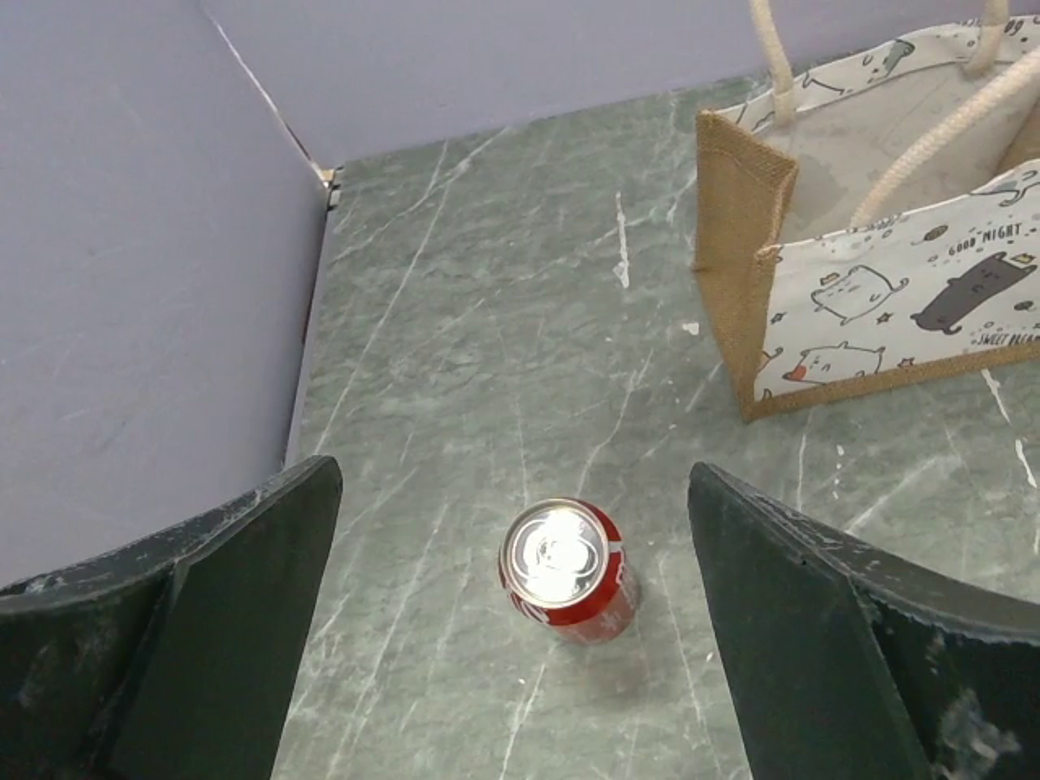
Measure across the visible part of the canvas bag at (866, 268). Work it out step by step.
Physical size ≈ 20.6 cm
Edges: (866, 52), (866, 392)
Size in the image = 392 - 52 = 340 px
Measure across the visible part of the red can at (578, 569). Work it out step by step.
Physical size ≈ 6.0 cm
Edges: (509, 594), (624, 553)
Size in the image = sqrt((624 - 509)^2 + (594 - 553)^2) = 122 px
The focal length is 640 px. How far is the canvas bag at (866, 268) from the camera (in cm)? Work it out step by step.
Depth = focal length * physical size / size in the image = 640 * 20.6 / 340 = 38.8 cm
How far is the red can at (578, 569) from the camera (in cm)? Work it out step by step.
Depth = focal length * physical size / size in the image = 640 * 6.0 / 122 = 31.5 cm
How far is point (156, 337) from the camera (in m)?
0.434
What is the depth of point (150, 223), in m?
0.441
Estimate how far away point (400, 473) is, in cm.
48.5
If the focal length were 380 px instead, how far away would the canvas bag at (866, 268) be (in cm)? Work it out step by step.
Depth = focal length * physical size / size in the image = 380 * 20.6 / 340 = 23.0 cm
